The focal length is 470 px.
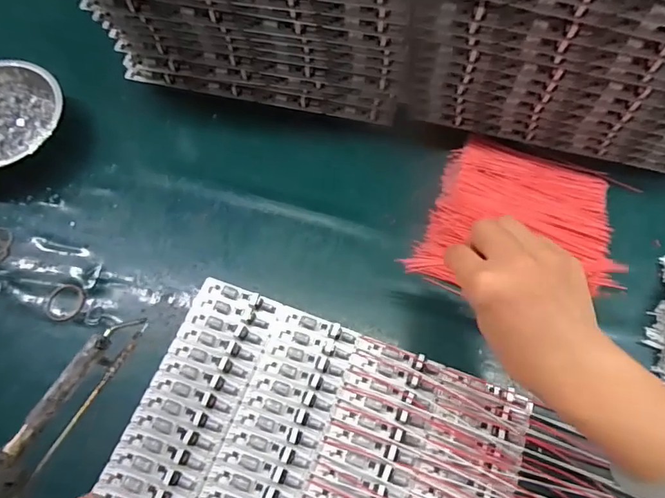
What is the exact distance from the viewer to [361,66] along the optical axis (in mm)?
450

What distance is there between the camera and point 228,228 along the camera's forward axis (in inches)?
17.64

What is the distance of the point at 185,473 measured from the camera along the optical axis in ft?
1.146

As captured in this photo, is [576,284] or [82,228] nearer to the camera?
[576,284]

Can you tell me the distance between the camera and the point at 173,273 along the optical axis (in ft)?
1.403

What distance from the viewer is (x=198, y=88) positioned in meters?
0.518

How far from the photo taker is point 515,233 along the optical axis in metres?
0.303

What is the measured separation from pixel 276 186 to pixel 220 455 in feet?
0.828

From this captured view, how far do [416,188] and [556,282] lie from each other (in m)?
0.222

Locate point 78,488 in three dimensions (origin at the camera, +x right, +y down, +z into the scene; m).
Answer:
(-0.179, 0.169, 0.328)

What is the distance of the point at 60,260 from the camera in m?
0.432

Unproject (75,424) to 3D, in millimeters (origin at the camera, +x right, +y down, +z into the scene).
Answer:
(-164, 112, 298)

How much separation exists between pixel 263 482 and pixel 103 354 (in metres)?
0.150

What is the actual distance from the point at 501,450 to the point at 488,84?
324mm

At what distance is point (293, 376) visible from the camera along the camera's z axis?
1.259ft

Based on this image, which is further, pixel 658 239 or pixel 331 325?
pixel 658 239

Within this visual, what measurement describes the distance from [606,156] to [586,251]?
0.447 ft

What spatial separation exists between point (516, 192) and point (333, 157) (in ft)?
0.614

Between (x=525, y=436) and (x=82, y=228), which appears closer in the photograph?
(x=525, y=436)

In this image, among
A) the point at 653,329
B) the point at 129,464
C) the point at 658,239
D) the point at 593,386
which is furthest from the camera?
the point at 658,239

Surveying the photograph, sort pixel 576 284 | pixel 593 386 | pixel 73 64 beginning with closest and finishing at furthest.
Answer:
1. pixel 593 386
2. pixel 576 284
3. pixel 73 64

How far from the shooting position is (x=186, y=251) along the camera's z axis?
437 millimetres

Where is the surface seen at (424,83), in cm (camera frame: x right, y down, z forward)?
(9.1, -16.3, 46.5)
